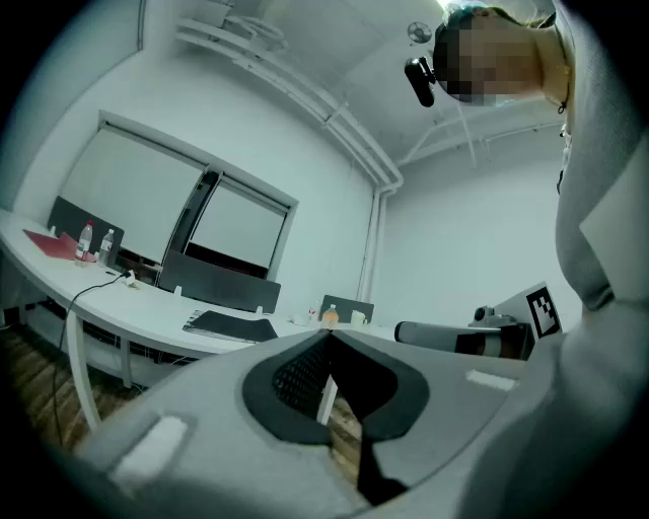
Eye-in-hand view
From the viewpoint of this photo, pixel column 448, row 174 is 1.6 m away.
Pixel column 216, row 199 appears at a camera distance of 1.1 m.
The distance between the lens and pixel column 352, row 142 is 1.6 m.
